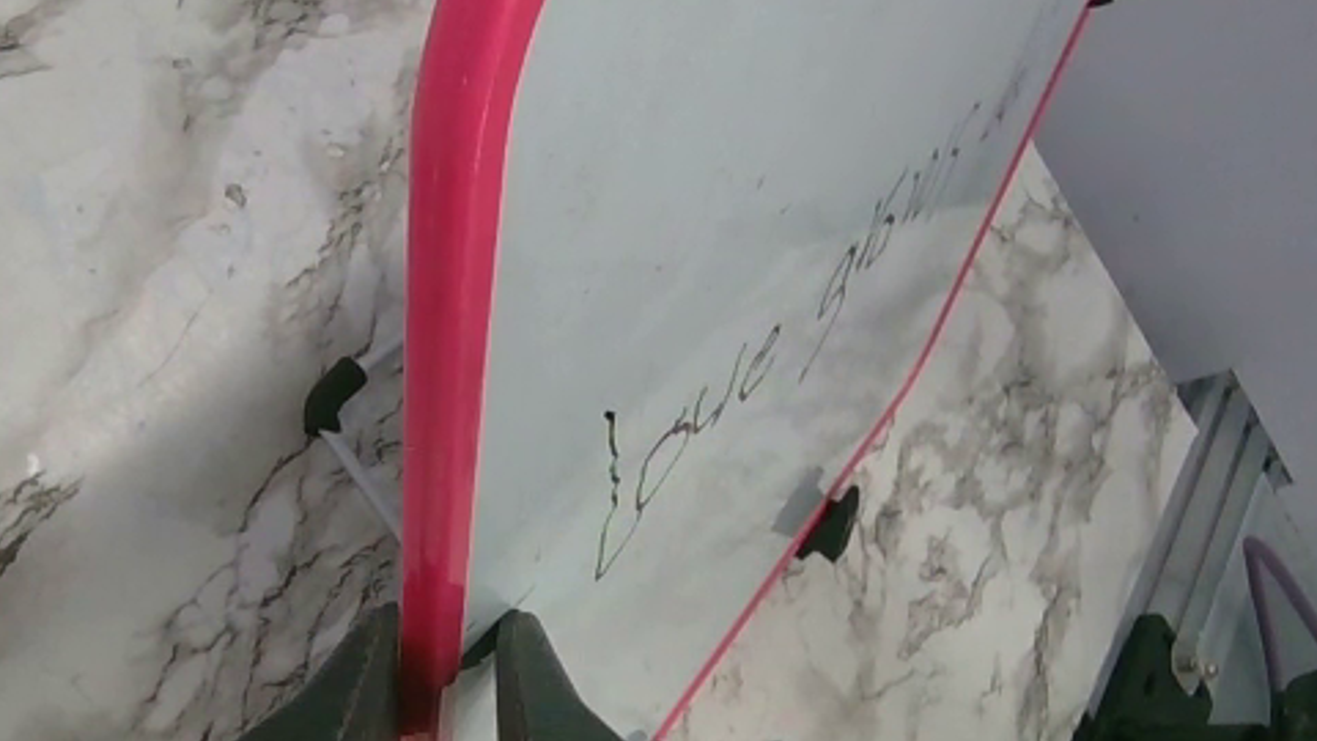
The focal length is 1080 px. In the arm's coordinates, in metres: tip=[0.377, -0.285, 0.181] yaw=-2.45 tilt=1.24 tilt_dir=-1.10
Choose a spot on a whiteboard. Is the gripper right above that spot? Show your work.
Whiteboard: pixel (739, 75)
Spot straight below the gripper: (139, 726)
Error right in the image ≈ 0.003 m
Error up in the image ≈ 0.056 m
Image right, in the arm's axes = (cos(yaw), sin(yaw)) = (cos(-2.45), sin(-2.45)) = (-0.770, -0.638)
Image up, in the arm's axes = (-sin(yaw), cos(yaw)) = (0.638, -0.770)
Move = error right · image right + error up · image up = 0.003 · (-0.770, -0.638) + 0.056 · (0.638, -0.770) = (0.033, -0.045) m
Goal = tip + move = (0.377, -0.285) + (0.033, -0.045) = (0.410, -0.330) m
Distance to move = √(0.033² + (-0.045)²) = 0.056 m
Lined up (within 0.02 m)? 0.056 ≥ 0.02, so no
